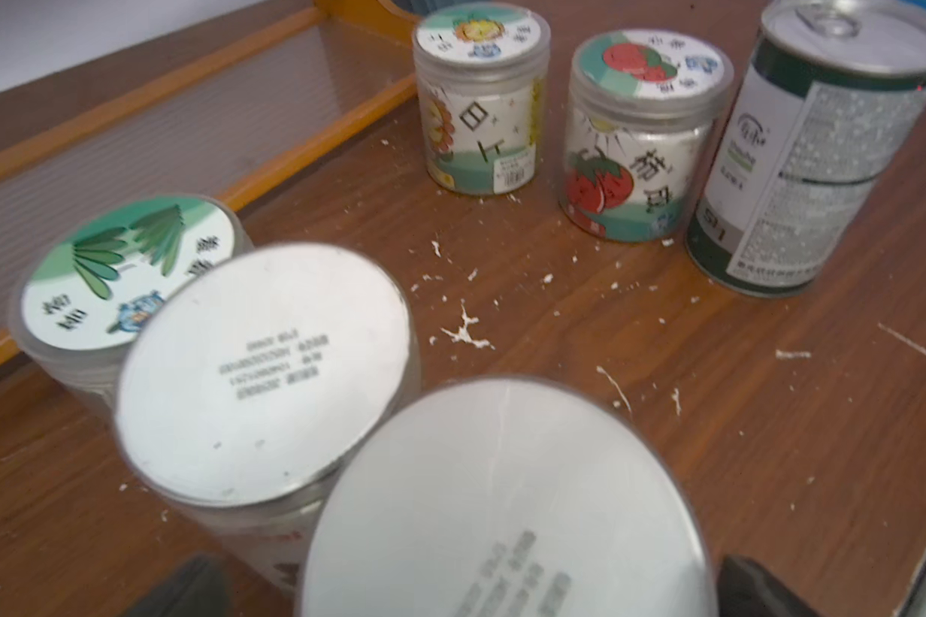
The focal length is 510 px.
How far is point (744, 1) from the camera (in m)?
0.54
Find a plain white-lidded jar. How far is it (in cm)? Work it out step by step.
Location: (509, 555)
Opposite edges: (316, 533), (699, 533)
Apparent size = 699 − 316 = 383 px
Real size ≈ 7.6 cm
Distance = focal length × real size ÷ apparent size = 510 × 7.6 ÷ 383 = 10.1 cm
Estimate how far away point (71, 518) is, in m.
0.21
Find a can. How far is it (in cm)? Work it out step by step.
Location: (855, 55)
Opposite edges: (739, 90), (876, 180)
Apparent size = √((876 − 739)² + (180 − 90)²) = 164 px
Real size ≈ 7.1 cm
Distance = focal length × real size ÷ apparent size = 510 × 7.1 ÷ 164 = 22.1 cm
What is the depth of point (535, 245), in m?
0.31
